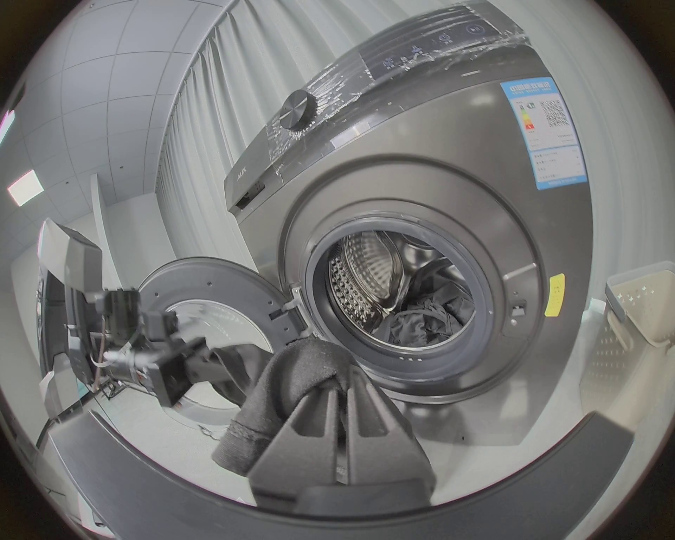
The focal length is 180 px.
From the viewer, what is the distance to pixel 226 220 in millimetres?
1331

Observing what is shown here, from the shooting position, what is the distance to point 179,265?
11.78 inches

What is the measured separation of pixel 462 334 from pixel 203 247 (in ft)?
7.93

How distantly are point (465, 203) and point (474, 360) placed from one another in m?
0.23

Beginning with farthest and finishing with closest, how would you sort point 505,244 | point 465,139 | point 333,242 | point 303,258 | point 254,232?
point 254,232 > point 303,258 > point 333,242 > point 505,244 > point 465,139

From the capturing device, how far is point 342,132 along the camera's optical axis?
19.2 centimetres

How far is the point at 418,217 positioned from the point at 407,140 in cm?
8.9

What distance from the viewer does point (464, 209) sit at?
170mm

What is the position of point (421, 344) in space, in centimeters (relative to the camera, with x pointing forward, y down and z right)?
(39.8, 17.9, 20.0)

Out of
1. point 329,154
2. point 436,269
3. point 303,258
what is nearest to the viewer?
point 329,154

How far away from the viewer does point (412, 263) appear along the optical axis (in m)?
0.52

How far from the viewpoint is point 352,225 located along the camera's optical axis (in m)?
0.25

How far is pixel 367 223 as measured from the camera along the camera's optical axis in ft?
0.77

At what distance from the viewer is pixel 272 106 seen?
0.74m

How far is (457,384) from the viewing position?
0.26m

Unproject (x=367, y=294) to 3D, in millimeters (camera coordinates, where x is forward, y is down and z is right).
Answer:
(667, 92, 106)

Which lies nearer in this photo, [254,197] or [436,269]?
[254,197]

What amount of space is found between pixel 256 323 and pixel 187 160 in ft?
7.39

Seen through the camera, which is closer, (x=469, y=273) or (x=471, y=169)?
(x=471, y=169)

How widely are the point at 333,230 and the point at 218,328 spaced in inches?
12.25

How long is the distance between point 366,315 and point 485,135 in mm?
584

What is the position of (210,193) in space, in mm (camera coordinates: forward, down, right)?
(1358, -678, -1148)

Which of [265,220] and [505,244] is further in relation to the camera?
[265,220]
